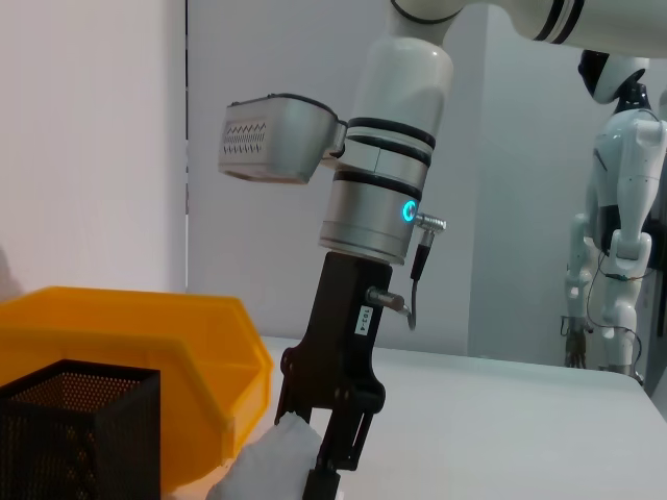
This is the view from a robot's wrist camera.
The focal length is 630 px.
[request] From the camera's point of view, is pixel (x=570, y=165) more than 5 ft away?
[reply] yes
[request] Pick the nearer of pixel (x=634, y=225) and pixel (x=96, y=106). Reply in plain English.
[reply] pixel (x=96, y=106)
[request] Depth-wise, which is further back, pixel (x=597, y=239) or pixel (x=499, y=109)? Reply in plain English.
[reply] Pixel (x=499, y=109), it's more distant.
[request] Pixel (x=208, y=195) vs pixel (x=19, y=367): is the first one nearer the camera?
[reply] no
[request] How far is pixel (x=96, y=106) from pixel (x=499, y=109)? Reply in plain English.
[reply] Estimated: 7 ft.
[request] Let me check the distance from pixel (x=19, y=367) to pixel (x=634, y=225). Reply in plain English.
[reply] approx 6 ft
